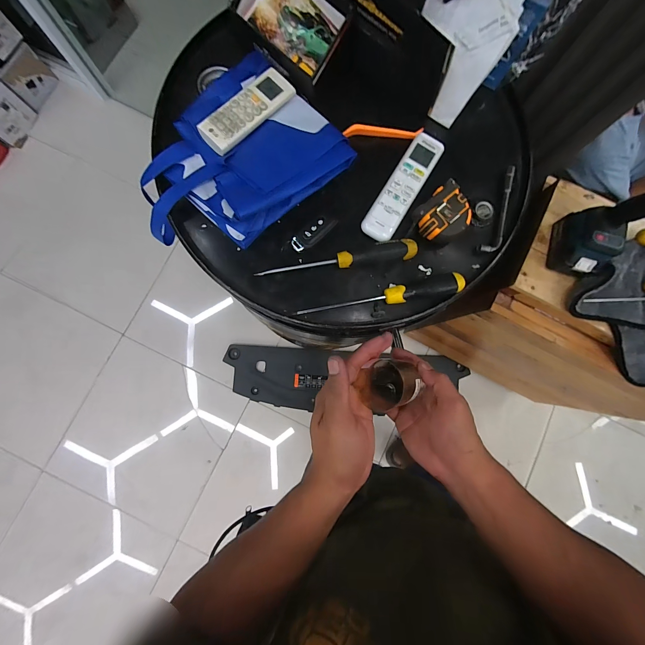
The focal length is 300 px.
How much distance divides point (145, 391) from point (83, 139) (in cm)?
139.9

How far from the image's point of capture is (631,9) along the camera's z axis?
0.427 metres

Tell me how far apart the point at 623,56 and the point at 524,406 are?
4.000 ft

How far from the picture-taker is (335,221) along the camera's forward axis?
0.429 m

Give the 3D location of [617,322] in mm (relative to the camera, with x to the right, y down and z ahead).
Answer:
(583, 0, 591)

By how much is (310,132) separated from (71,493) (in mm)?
1677

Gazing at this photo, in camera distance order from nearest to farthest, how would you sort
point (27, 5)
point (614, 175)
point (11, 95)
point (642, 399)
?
1. point (642, 399)
2. point (614, 175)
3. point (27, 5)
4. point (11, 95)

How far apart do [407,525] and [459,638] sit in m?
0.163

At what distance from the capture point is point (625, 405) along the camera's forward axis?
2.510 ft

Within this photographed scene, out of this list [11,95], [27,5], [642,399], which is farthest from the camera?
[11,95]

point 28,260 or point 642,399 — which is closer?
point 642,399

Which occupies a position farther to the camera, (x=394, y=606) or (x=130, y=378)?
(x=130, y=378)

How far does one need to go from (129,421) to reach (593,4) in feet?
5.847

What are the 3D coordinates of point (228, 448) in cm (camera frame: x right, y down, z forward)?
(-39.2, 52.4, 124.7)

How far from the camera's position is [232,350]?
126.9cm

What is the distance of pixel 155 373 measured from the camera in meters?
1.275

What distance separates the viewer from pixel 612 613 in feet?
0.782

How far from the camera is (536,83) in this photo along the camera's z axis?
1.767 feet

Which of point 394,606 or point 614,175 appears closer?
point 394,606

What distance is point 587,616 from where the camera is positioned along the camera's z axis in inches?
9.54

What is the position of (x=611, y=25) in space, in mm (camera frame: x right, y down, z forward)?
(434, -446, 449)

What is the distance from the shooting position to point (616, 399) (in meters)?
0.766

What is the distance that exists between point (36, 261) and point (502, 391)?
2.201 m
